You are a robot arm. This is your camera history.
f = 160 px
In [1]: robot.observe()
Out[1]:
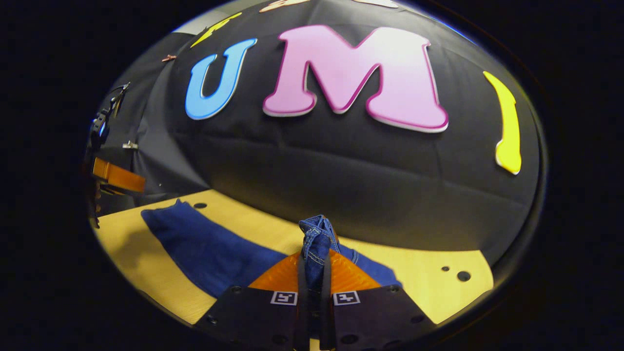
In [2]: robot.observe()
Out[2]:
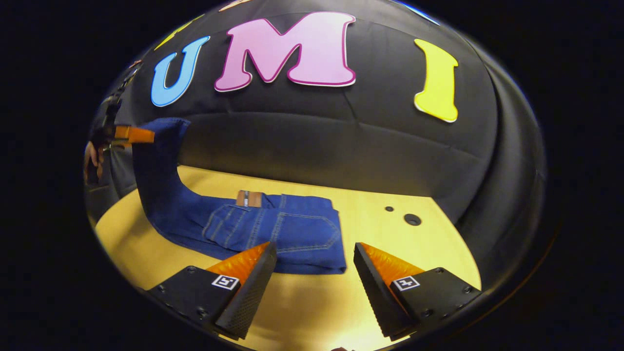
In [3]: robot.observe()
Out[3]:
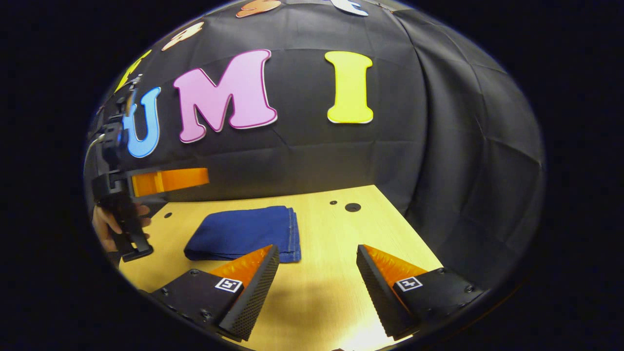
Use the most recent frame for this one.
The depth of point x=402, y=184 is 62.9 cm.
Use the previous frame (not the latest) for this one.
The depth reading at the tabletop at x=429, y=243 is 25.2 cm.
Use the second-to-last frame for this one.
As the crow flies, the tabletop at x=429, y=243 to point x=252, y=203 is 42.5 cm.
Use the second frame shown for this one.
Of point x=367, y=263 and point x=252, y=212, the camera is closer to point x=367, y=263.
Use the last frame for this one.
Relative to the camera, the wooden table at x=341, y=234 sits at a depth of 39.5 cm.
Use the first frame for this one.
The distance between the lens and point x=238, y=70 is 29.1 cm.
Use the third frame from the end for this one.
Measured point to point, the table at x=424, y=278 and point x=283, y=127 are 50.9 cm apart.
